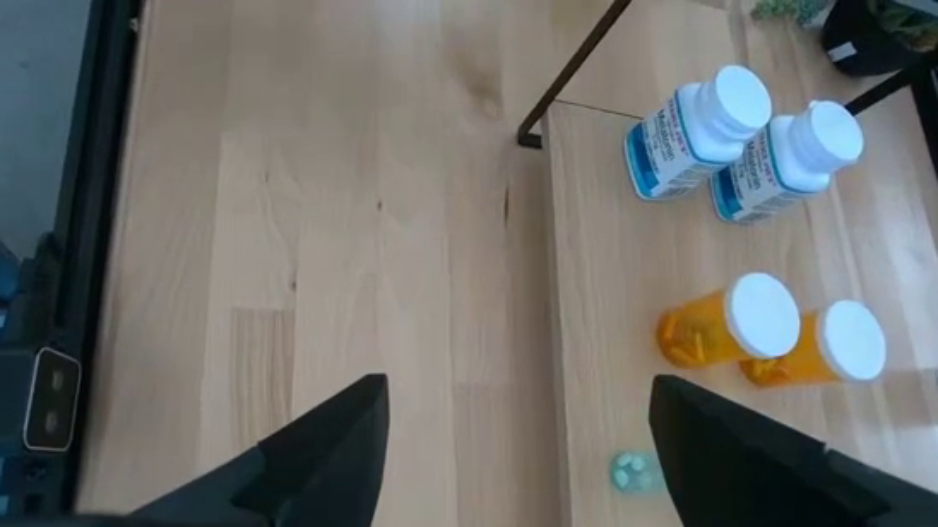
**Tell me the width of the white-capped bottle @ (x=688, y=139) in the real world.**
5.0cm.

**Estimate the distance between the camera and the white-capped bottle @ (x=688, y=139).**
31.7cm.

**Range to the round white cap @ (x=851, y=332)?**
30.2cm.

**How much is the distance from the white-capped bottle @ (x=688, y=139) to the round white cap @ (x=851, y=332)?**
13.9cm.

